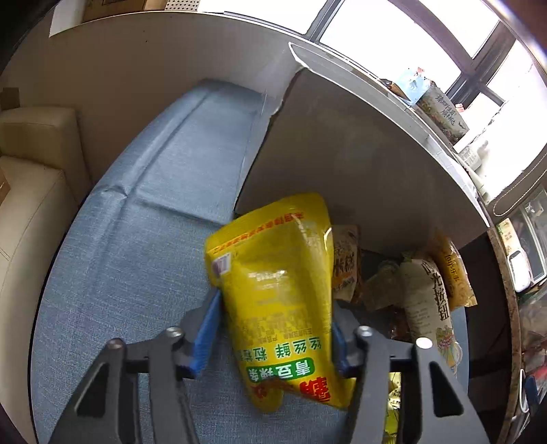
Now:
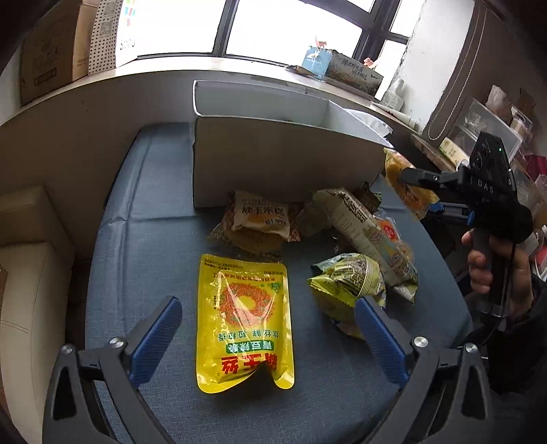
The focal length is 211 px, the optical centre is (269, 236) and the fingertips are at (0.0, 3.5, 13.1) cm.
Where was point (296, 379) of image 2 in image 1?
out of view
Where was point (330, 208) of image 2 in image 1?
[412, 286]
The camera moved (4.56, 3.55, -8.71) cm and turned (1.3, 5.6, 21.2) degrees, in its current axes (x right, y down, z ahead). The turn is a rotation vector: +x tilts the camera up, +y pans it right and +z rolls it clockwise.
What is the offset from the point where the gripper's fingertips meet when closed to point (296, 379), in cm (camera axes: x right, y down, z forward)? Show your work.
Same point in image 1: out of view, so can't triangulate
Depth ≈ 15.6 cm
Right of the camera ≈ 2.4 cm
Down from the camera ≈ 12.8 cm
Offset = (right, down, depth) - fingertips = (2.4, 12.8, 15.6) - (0.0, 3.5, 13.1) = (2.4, 9.3, 2.5) cm
Between the fingers? no
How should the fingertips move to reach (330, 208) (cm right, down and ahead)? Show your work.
Same point in image 1: (412, 286)
Lens distortion: too large to triangulate
Depth ≈ 24.2 cm
Right of the camera ≈ 7.2 cm
Down from the camera ≈ -3.4 cm
Offset = (right, down, depth) - fingertips = (7.2, -3.4, 24.2) - (0.0, 3.5, 13.1) = (7.2, -6.9, 11.1) cm
Between the fingers? no
